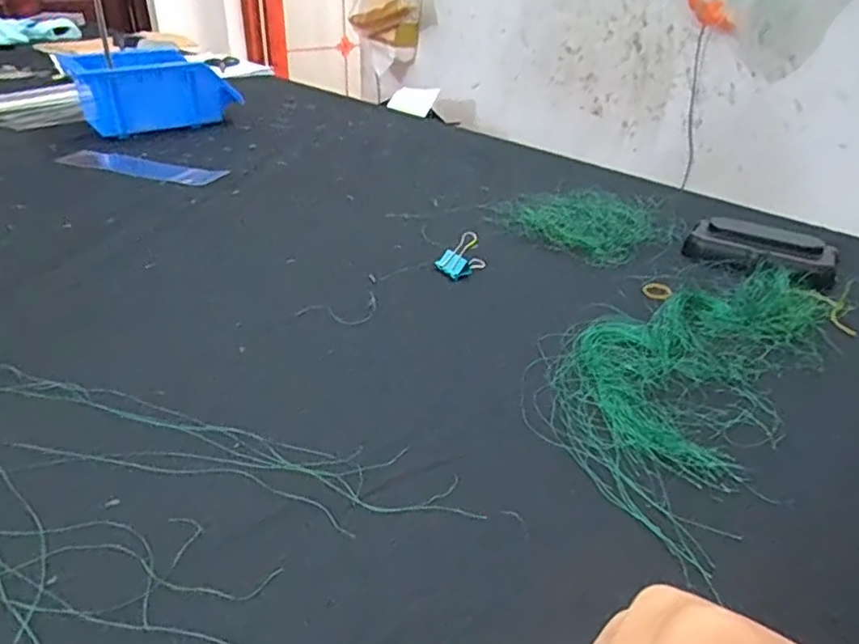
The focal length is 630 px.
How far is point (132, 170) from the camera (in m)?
0.655
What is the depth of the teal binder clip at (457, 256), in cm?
48.3
